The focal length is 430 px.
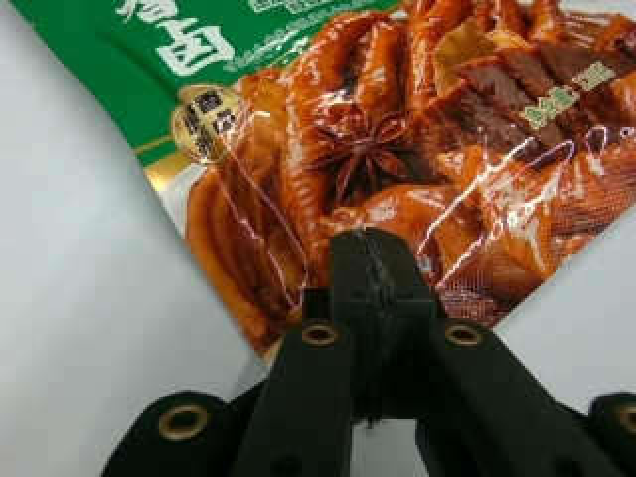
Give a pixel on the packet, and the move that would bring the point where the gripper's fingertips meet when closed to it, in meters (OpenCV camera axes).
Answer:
(422,150), offset (0.016, -0.031, 0.006)

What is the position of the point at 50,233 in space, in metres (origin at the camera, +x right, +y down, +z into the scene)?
(-0.077, -0.001, 0.124)

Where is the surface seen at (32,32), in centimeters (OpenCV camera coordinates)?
(-10.6, -7.6, 15.9)

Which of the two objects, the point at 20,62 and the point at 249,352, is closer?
the point at 249,352

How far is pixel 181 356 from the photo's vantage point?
0.356 feet

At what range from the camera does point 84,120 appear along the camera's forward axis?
0.463 feet

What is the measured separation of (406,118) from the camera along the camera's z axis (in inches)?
4.81

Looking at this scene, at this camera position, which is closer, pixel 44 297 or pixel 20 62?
pixel 44 297

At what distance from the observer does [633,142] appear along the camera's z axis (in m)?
0.124

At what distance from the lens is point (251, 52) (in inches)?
5.30

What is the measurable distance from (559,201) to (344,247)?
6.7 centimetres

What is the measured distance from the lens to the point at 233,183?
11.8 cm

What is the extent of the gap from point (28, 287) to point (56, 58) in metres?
0.087

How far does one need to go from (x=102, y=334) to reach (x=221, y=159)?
5.6 centimetres

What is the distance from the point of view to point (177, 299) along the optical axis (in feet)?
0.377

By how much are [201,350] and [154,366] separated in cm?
1.2

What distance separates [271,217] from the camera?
114mm

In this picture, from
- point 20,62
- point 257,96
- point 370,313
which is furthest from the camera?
point 20,62
